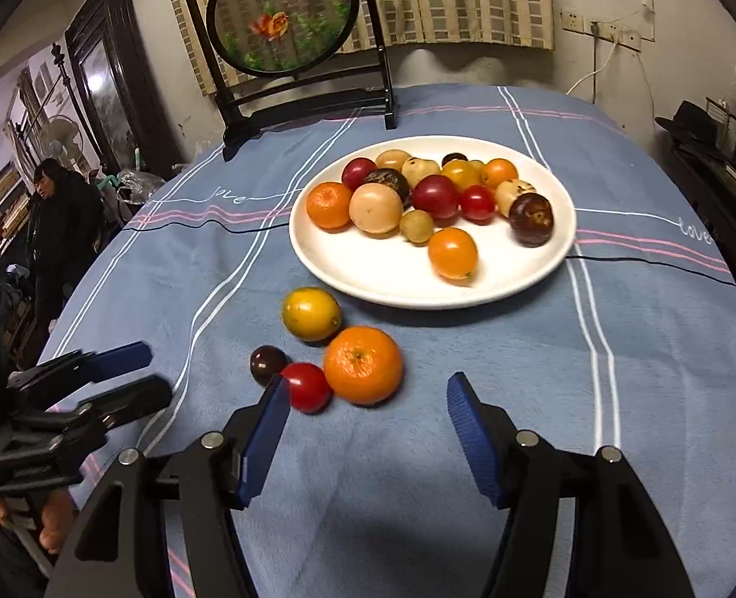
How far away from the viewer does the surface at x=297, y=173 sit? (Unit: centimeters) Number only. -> 39.4
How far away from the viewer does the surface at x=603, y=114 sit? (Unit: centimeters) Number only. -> 39.8
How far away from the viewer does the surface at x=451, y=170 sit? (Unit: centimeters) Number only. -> 26.5
